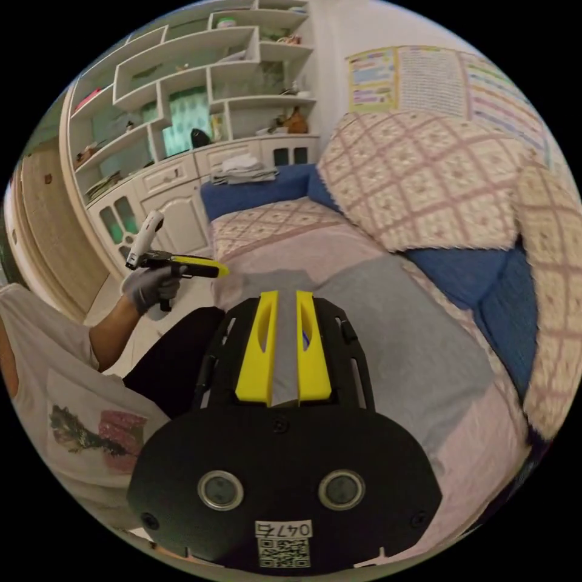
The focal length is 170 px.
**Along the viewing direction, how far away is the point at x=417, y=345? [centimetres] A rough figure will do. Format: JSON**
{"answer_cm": 35}

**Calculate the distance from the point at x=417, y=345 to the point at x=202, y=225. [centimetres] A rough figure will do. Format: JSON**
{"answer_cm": 165}

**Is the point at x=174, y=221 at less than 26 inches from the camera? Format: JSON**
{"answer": false}

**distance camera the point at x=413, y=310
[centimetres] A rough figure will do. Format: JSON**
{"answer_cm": 41}

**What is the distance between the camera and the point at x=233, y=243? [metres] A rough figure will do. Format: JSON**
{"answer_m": 0.71}

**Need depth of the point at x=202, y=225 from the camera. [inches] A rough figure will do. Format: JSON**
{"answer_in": 51}

